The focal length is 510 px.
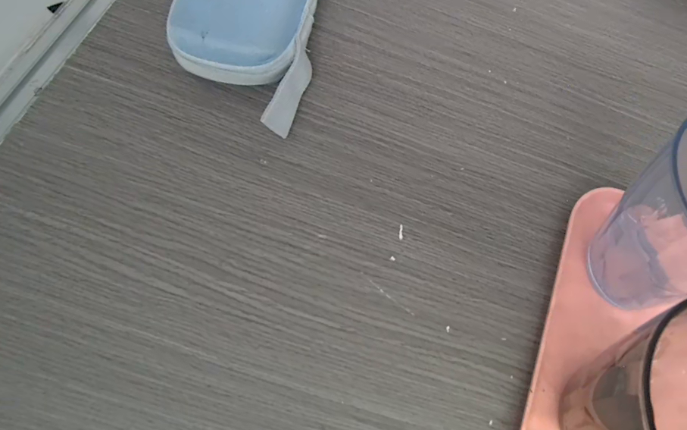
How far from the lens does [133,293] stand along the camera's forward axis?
1.135 feet

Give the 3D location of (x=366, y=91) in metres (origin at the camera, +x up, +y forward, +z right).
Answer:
(0.087, 0.386, 0.020)

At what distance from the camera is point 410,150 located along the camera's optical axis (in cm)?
36.9

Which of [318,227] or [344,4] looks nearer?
[318,227]

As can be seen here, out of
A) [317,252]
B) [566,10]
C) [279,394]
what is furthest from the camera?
[566,10]

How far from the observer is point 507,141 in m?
0.368

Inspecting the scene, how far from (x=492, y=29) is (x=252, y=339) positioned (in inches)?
11.16

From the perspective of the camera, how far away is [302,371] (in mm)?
324

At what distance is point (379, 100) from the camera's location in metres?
0.383

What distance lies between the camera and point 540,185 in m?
0.355

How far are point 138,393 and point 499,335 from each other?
0.205 meters

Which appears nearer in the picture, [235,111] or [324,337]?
[324,337]

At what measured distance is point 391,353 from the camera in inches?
12.74

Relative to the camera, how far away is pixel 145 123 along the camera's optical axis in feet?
1.257

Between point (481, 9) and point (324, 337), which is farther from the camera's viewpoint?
point (481, 9)

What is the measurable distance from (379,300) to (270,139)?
0.422 feet

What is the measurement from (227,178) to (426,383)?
178 millimetres

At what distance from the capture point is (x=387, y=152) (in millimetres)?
369

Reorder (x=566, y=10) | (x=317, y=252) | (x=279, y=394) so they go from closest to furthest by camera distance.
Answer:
(x=279, y=394)
(x=317, y=252)
(x=566, y=10)

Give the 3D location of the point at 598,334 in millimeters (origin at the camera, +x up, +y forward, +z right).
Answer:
(-76, 315, 169)

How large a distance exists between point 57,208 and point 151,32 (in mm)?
128

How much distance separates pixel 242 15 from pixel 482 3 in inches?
7.60

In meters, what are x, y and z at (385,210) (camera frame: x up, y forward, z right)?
(0.004, 0.355, 0.031)
